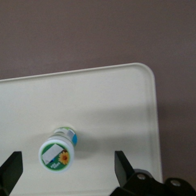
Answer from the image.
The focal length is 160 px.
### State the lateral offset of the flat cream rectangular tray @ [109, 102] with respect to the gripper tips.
70 mm right

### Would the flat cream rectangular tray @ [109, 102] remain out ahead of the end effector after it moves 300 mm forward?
No

